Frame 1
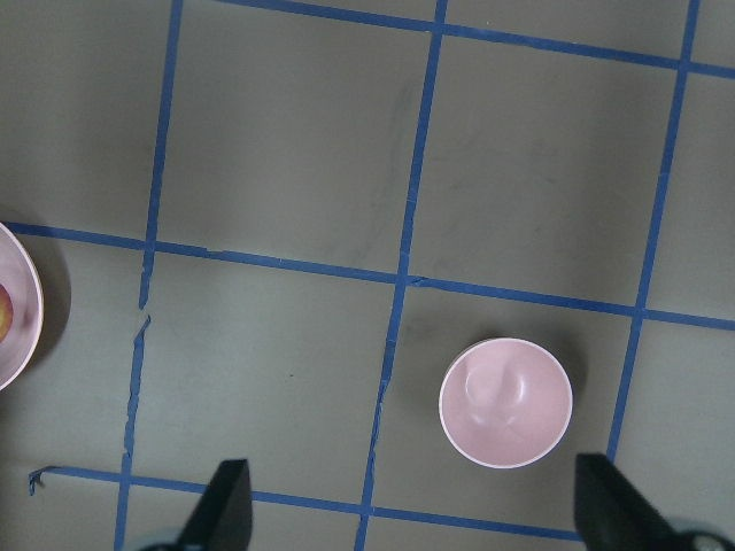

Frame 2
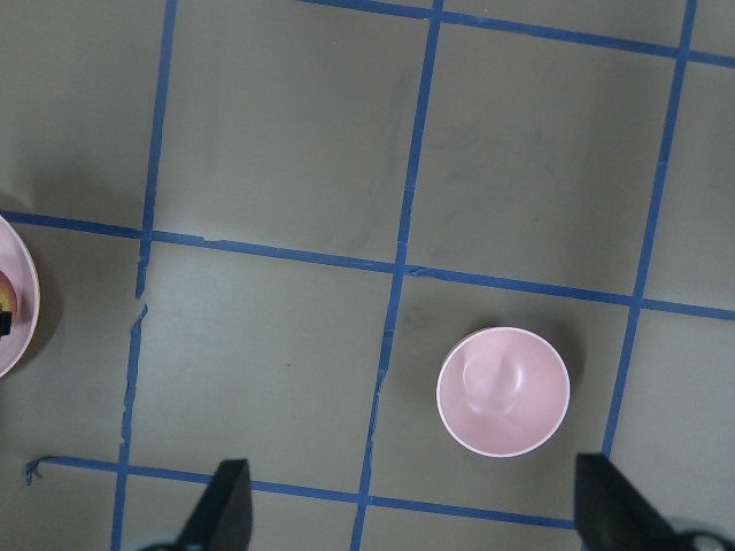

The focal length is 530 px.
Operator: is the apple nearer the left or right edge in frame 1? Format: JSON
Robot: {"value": "left"}
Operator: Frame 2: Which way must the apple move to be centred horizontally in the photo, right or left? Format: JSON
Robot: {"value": "right"}
